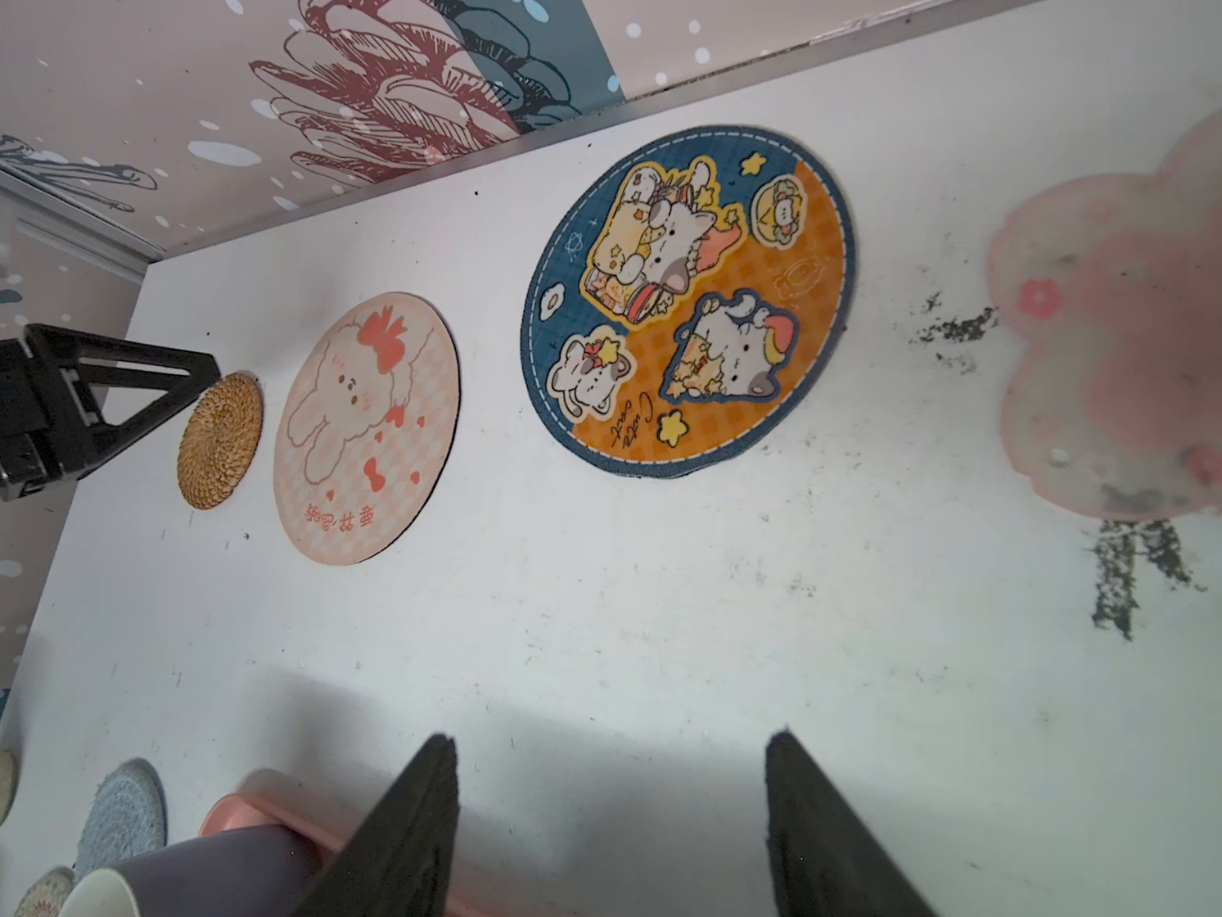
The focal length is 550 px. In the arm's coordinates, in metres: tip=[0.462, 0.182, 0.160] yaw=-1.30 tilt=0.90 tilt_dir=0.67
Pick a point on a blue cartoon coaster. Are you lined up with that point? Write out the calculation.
Blue cartoon coaster: at (691, 286)
Going straight down, the gripper lands at: (775, 704)
Gap right in the image ≈ -0.023 m
Gap up in the image ≈ 0.183 m
Image right, in the arm's axes = (cos(yaw), sin(yaw)) = (cos(-1.30), sin(-1.30)) = (0.267, -0.964)
Image up, in the arm's axes = (-sin(yaw), cos(yaw)) = (0.964, 0.267)
Move = gap right × image right + gap up × image up = -0.023 × (0.267, -0.964) + 0.183 × (0.964, 0.267) = (0.170, 0.071) m
New position = tip + move = (0.462, 0.182) + (0.170, 0.071) = (0.632, 0.253) m
Length of the move = √(0.170² + 0.071²) = 0.184 m
Lined up (within 0.02 m)? 0.184 ≥ 0.02, so no
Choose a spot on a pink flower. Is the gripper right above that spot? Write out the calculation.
Pink flower: at (1040, 300)
Going straight down, the gripper lands at: (775, 704)
Gap right in the image ≈ 0.114 m
Gap up in the image ≈ 0.137 m
Image right, in the arm's axes = (cos(yaw), sin(yaw)) = (cos(-1.30), sin(-1.30)) = (0.267, -0.964)
Image up, in the arm's axes = (-sin(yaw), cos(yaw)) = (0.964, 0.267)
Move = gap right × image right + gap up × image up = 0.114 × (0.267, -0.964) + 0.137 × (0.964, 0.267) = (0.163, -0.073) m
New position = tip + move = (0.462, 0.182) + (0.163, -0.073) = (0.625, 0.109) m
Length of the move = √(0.163² + (-0.073)²) = 0.179 m
Lined up (within 0.02 m)? 0.179 ≥ 0.02, so no
